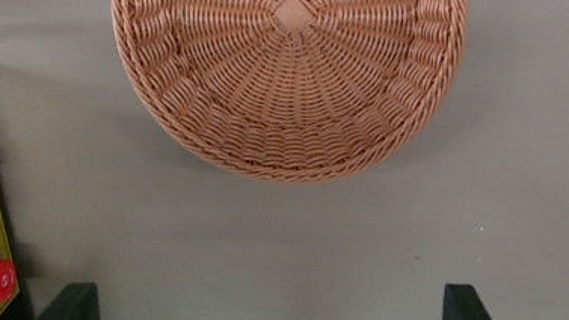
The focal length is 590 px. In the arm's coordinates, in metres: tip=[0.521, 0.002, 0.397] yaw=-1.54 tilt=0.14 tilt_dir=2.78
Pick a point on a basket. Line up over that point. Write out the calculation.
Basket: at (287, 5)
Spot straight below the gripper: (324, 43)
Offset right in the image ≈ -0.032 m
Offset up in the image ≈ 0.034 m
Image right, in the arm's axes = (cos(yaw), sin(yaw)) = (cos(-1.54), sin(-1.54)) = (0.031, -1.000)
Image up, in the arm's axes = (-sin(yaw), cos(yaw)) = (1.000, 0.031)
Move = offset right × image right + offset up × image up = -0.032 × (0.031, -1.000) + 0.034 × (1.000, 0.031) = (0.033, 0.033) m
Target = tip + move = (0.521, 0.002) + (0.033, 0.033) = (0.554, 0.035) m
Length of the move = √(0.033² + 0.033²) = 0.047 m
Lined up already (within 0.02 m)? 0.047 ≥ 0.02, so no
